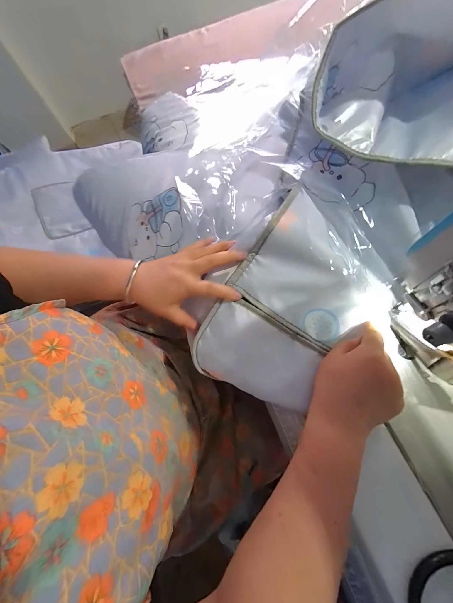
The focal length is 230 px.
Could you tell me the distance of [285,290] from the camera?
0.30 metres

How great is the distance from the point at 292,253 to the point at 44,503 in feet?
1.02

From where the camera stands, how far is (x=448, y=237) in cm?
16.9

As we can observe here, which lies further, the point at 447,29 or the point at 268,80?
the point at 268,80

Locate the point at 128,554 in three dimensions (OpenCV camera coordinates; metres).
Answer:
(-0.071, 0.185, 0.166)

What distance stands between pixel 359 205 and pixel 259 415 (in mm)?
391

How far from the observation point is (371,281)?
12.13 inches

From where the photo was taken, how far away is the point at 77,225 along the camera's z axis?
842 millimetres

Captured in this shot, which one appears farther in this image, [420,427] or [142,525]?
[420,427]

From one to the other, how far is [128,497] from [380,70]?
1.982 feet

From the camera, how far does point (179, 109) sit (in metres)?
0.49

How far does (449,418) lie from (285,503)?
0.700 feet

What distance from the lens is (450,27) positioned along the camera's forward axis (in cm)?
26.1

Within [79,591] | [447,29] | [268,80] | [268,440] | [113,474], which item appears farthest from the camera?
[268,80]

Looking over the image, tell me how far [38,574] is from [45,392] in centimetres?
10.6

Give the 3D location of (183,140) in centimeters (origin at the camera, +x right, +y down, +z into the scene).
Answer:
(-8.4, -31.7, 44.6)

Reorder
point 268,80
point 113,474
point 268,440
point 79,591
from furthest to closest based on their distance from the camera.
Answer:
1. point 268,80
2. point 268,440
3. point 113,474
4. point 79,591

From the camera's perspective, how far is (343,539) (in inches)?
7.69

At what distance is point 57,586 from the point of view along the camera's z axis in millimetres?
135

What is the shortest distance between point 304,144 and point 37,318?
1.414 ft

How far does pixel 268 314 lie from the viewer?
299 mm

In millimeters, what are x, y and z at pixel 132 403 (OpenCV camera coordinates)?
(-96, 104, 232)

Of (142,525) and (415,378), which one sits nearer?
(142,525)
